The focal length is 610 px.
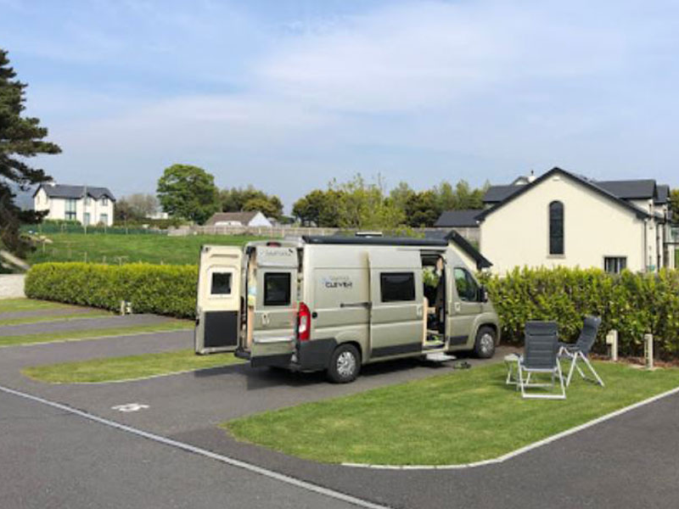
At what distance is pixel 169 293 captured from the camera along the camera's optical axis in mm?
23729

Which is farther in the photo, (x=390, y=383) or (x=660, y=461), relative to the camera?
(x=390, y=383)

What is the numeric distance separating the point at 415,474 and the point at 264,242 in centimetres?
581

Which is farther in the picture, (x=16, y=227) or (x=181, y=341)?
(x=16, y=227)

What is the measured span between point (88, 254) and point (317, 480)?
51458 mm

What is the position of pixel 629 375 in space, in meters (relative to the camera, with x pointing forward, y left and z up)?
(11.29, -5.40, -2.25)

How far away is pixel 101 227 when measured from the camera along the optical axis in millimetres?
78453

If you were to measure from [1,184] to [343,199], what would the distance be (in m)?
21.2

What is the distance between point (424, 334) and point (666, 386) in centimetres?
440

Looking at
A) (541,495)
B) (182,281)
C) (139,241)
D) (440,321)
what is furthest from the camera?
(139,241)

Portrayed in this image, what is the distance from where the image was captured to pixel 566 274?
14625 millimetres

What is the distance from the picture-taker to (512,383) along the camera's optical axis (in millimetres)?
10526

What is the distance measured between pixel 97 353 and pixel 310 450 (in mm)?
10134

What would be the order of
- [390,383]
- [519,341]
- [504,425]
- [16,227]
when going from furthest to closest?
[16,227], [519,341], [390,383], [504,425]

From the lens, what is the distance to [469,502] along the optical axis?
5362mm

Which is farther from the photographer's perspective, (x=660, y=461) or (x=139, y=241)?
(x=139, y=241)

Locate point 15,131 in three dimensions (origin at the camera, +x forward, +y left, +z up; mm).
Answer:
(36201, 18827, 7136)

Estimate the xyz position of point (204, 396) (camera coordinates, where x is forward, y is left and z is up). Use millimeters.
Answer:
(10149, 2223, -2338)

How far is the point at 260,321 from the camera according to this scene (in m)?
10.5

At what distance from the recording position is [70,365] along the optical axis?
13.5 meters

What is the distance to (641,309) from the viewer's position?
13.2 metres

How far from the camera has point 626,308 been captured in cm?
1334

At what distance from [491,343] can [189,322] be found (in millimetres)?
12261
